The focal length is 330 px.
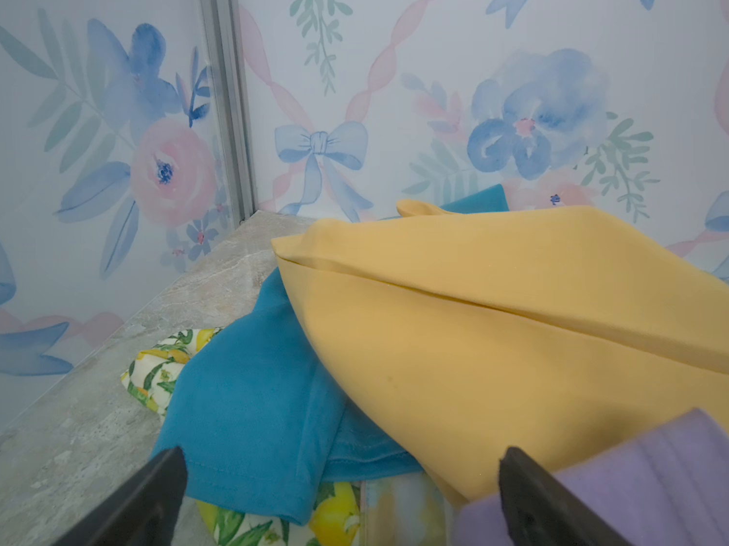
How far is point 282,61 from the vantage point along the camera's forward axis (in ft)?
1.438

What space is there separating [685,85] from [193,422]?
1.809ft

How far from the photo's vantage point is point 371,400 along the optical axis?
14.7 centimetres

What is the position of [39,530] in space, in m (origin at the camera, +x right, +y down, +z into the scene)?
(-0.171, 0.127, 0.157)

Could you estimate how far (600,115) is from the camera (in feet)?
1.326

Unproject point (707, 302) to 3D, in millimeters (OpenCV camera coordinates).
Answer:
(127, 10, 131)

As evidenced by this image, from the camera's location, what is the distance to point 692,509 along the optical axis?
89 mm

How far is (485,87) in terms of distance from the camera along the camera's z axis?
1.351ft

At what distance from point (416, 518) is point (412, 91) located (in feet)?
1.395

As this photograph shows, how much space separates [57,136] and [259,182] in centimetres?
28.5

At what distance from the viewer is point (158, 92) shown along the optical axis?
0.353m

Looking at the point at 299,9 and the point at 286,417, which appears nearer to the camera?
the point at 286,417

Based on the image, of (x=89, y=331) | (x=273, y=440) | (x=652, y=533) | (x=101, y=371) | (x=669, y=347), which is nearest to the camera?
(x=652, y=533)

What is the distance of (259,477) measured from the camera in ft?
0.532

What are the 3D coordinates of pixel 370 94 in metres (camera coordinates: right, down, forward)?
(0.006, -0.221, 0.438)

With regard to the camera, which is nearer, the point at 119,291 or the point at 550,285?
the point at 550,285

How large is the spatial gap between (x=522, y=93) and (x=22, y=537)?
0.552m

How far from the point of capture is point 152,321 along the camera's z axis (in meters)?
0.289

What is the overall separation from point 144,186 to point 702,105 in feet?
2.029

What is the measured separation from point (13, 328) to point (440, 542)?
340 mm

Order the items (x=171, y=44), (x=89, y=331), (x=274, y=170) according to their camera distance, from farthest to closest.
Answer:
(x=274, y=170) > (x=171, y=44) > (x=89, y=331)

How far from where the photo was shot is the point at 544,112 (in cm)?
41.3

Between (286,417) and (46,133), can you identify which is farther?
(46,133)
